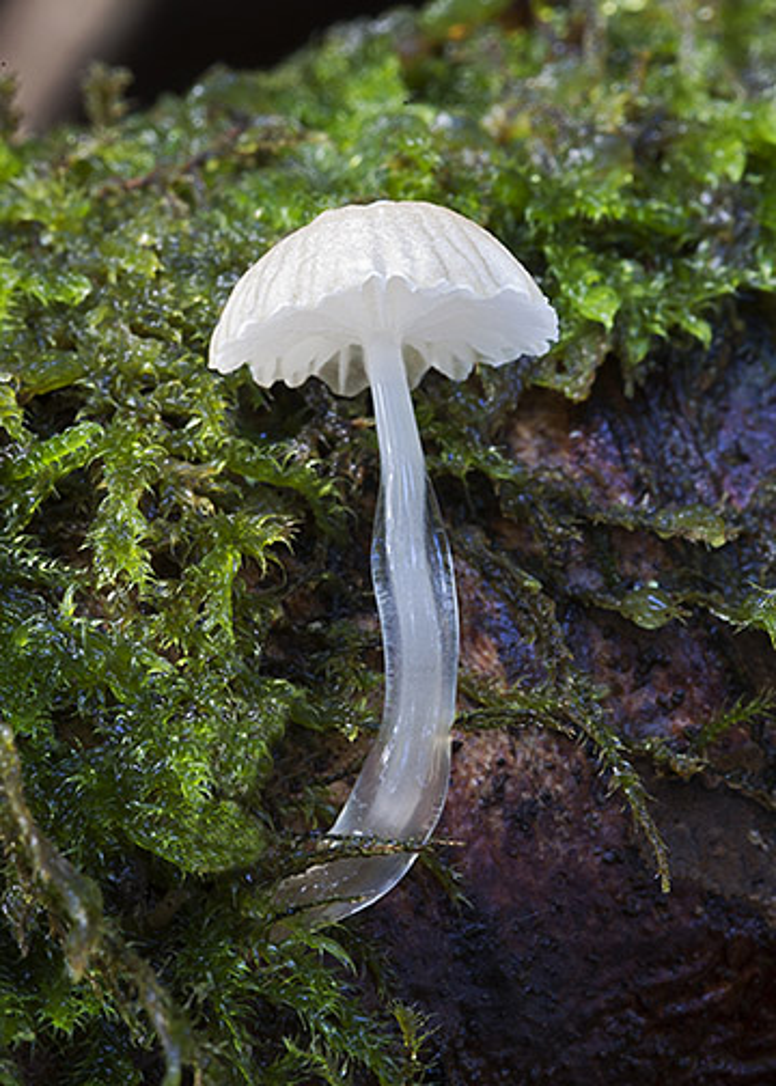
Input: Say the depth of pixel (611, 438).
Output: 5.9 centimeters.
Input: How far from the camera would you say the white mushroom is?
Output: 5.3 centimeters.
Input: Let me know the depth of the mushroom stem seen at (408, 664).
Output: 5.1 centimeters.
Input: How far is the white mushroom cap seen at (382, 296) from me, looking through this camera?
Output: 5.1 centimeters.
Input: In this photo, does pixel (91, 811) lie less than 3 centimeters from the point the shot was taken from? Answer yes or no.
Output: No.
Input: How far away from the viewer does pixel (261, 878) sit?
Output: 4.7 centimeters.
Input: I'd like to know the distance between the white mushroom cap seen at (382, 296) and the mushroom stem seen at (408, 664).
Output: 1.2 centimeters.
